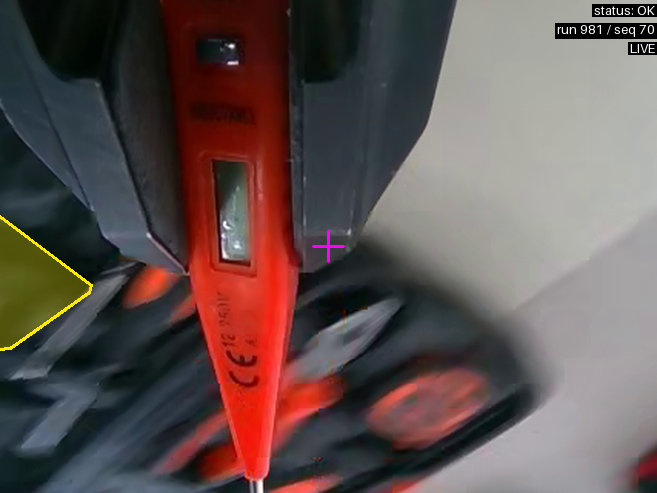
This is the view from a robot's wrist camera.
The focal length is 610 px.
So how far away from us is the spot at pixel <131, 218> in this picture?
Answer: 7.5 centimeters
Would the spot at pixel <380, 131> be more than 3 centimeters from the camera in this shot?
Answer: Yes
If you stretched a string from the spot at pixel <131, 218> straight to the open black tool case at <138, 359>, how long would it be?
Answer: 17.1 centimeters
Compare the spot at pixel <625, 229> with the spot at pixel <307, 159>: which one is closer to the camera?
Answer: The spot at pixel <307, 159>
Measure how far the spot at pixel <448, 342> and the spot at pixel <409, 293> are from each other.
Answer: 3.6 centimeters
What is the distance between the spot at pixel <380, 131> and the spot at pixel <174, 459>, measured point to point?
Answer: 25.4 centimeters
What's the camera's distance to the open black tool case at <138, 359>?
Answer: 23.2 centimeters
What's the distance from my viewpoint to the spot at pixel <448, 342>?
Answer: 24.9 centimeters
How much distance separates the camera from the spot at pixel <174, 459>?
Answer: 28.1 centimeters
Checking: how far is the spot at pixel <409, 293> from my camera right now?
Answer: 22.7 centimeters
